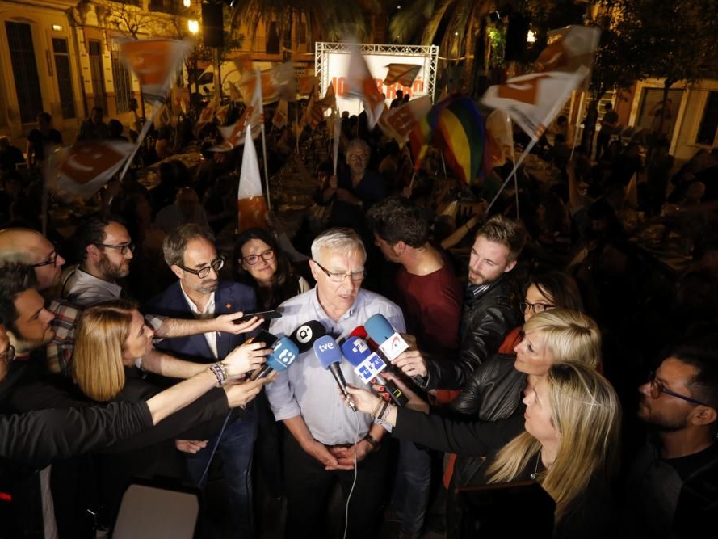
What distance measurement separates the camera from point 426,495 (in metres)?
2.94

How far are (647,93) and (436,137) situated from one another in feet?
60.5

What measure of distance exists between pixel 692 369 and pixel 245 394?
72.4 inches

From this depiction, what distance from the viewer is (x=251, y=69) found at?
17.6ft

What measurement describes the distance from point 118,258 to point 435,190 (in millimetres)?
3983

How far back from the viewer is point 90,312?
2.07 metres

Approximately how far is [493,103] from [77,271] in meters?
3.30

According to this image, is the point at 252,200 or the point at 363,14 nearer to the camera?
the point at 252,200

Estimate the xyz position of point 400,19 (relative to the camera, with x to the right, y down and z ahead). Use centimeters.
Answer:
(180, -1073, 2167)

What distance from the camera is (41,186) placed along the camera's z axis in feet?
17.2

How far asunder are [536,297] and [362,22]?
2172 cm

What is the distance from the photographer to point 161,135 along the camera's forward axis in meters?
11.9

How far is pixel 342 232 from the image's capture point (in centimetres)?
231

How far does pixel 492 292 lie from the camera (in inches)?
111

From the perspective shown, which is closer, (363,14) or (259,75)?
(259,75)

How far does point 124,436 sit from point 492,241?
2.01m

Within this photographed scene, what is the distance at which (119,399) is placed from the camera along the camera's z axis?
2089 millimetres

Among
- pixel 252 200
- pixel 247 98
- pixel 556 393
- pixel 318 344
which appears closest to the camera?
pixel 556 393

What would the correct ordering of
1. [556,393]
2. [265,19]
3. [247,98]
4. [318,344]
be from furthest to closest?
[265,19] > [247,98] > [318,344] > [556,393]

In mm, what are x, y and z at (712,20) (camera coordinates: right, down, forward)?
(6395, -4502, 9322)

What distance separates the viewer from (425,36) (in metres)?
20.9

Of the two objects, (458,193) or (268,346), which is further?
(458,193)

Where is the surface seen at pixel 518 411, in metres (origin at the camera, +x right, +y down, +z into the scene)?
(0.69, 0.62, 2.20)
